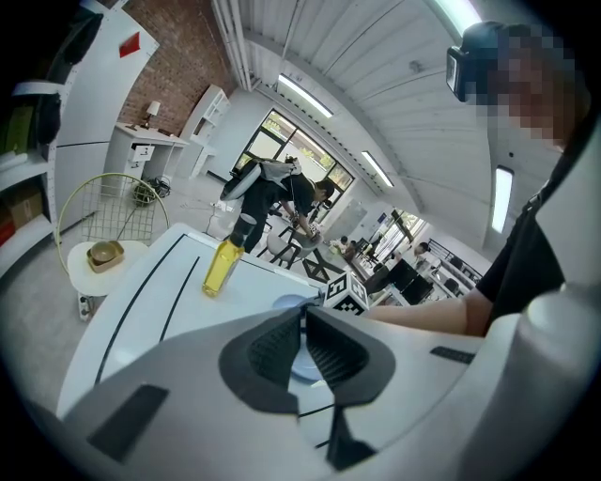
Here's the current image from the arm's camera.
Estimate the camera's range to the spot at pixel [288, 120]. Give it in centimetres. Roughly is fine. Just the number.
329
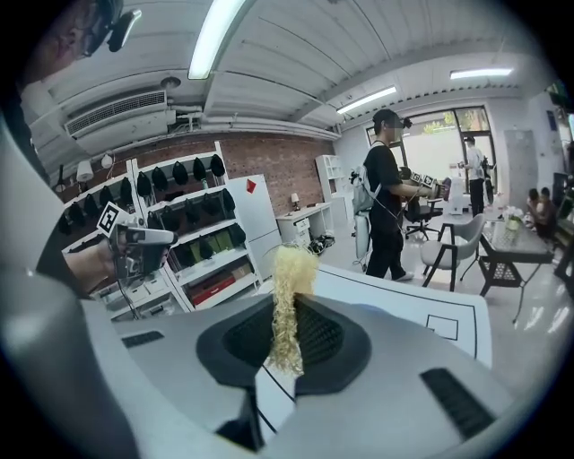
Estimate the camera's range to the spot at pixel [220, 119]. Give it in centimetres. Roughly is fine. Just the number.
154
